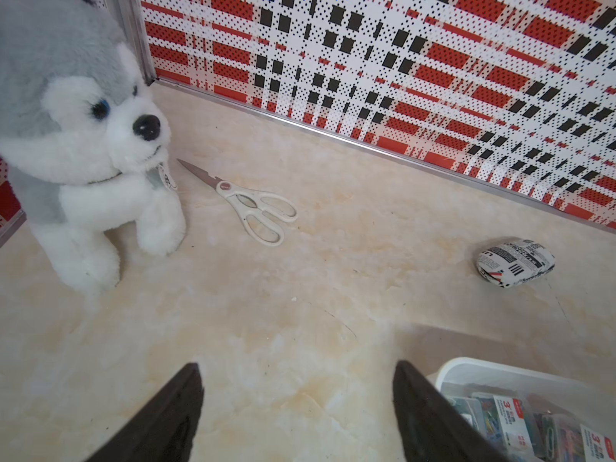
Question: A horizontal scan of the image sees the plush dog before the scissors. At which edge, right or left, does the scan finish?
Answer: right

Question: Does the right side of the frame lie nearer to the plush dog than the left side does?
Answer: no

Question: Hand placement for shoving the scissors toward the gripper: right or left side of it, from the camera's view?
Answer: left

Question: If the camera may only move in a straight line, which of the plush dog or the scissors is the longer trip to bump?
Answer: the scissors

